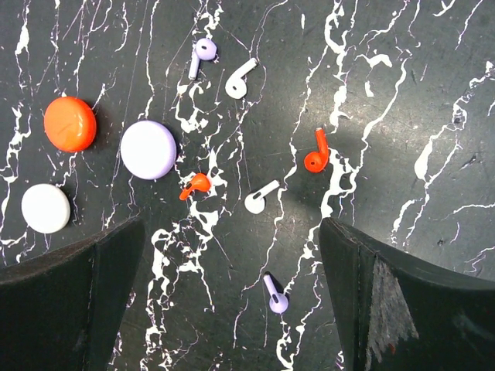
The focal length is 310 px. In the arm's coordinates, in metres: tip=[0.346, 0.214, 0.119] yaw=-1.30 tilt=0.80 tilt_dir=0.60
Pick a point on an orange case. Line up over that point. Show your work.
Orange case: at (69, 124)
Going straight down, the gripper lands at: (274, 193)
Gap right in the picture ≈ -0.177 m
Gap up in the picture ≈ 0.057 m
Picture right, in the arm's axes = (cos(yaw), sin(yaw)) = (cos(-1.30), sin(-1.30)) = (0.267, -0.964)
Picture up, in the arm's axes = (-sin(yaw), cos(yaw)) = (0.964, 0.267)
Move = gap right × picture right + gap up × picture up = -0.177 × (0.267, -0.964) + 0.057 × (0.964, 0.267) = (0.008, 0.186) m
Goal = tip + move = (0.346, 0.214) + (0.008, 0.186) = (0.354, 0.400) m
Length of the move = √(0.008² + 0.186²) = 0.186 m
Lined up before moving (within 0.02 m)? 0.186 ≥ 0.02, so no
